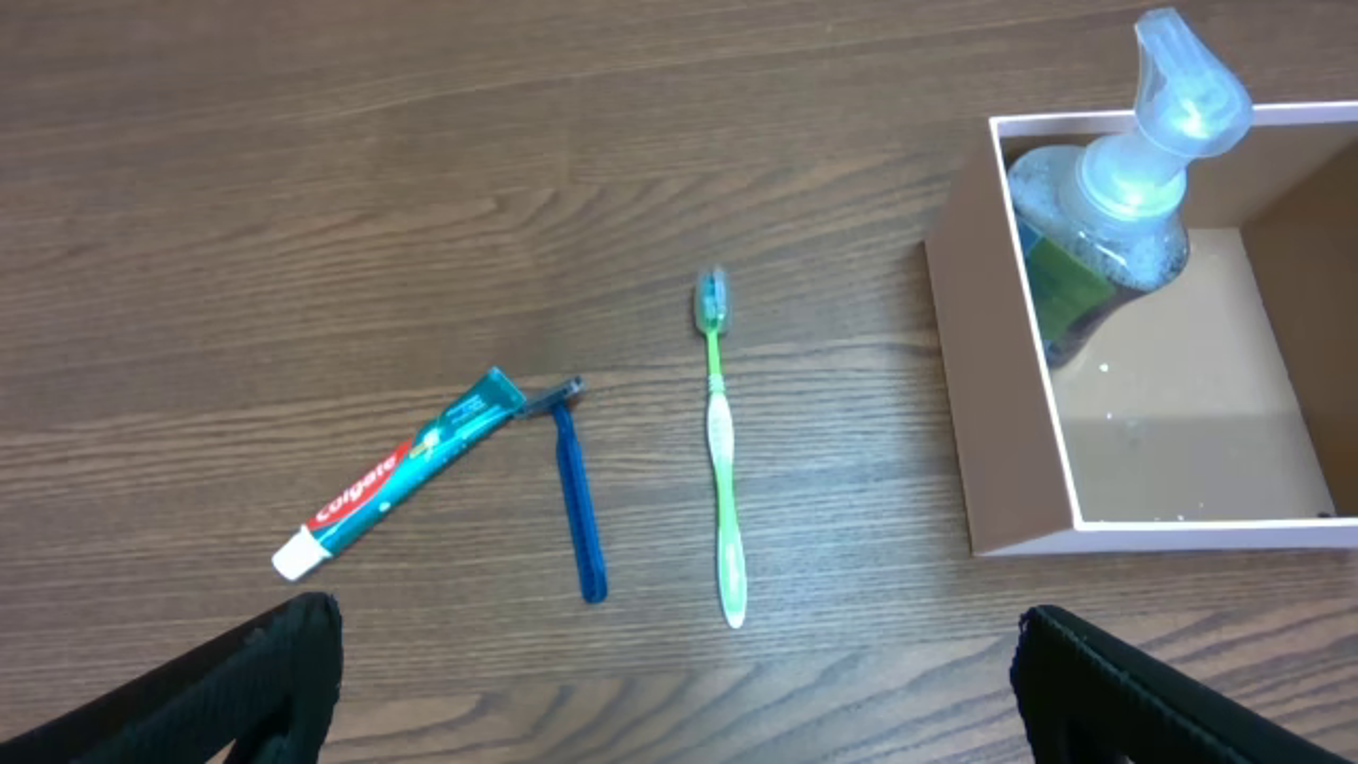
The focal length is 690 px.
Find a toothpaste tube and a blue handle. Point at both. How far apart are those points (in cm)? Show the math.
Toothpaste tube: pixel (489, 404), depth ≈ 37.6 cm
Blue handle: pixel (567, 446), depth ≈ 36.6 cm
Difference across the image ≈ 5.0 cm
Depth difference = 37.6 - 36.6 = 1.0 cm
Distance = √(difference across the image² + depth difference²) = √(5.0² + 1.0²) = 5.1 cm
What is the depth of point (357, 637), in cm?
34.2
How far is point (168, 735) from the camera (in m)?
0.064
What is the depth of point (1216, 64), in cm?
23.5
